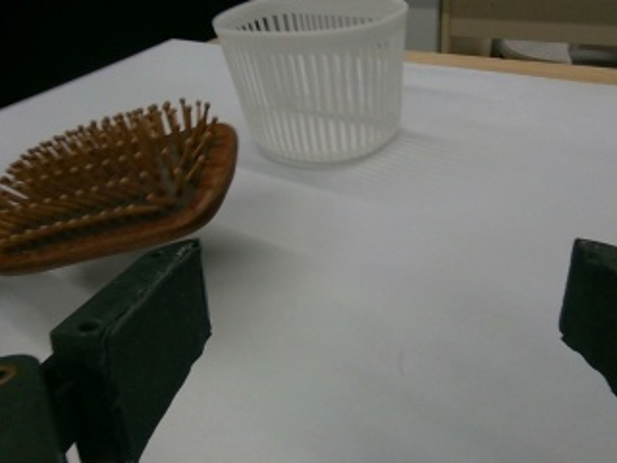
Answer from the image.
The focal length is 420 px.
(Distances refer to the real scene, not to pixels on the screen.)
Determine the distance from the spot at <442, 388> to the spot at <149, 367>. 5.1 in
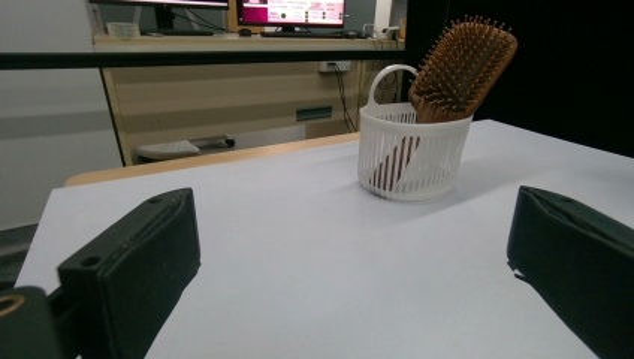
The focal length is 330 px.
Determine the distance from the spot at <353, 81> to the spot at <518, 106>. 33.1 in
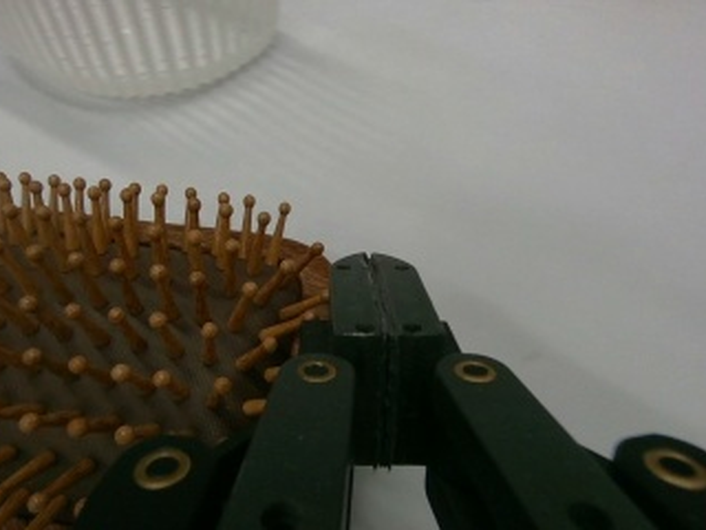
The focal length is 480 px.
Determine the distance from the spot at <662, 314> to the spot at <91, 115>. 7.9 in
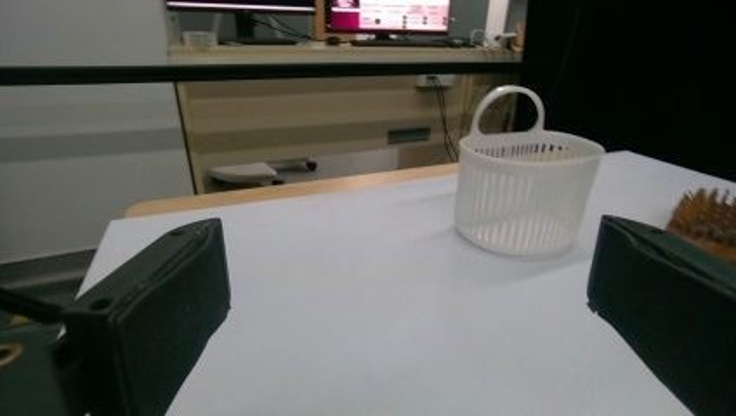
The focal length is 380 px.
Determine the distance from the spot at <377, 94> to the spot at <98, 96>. 37.9 in
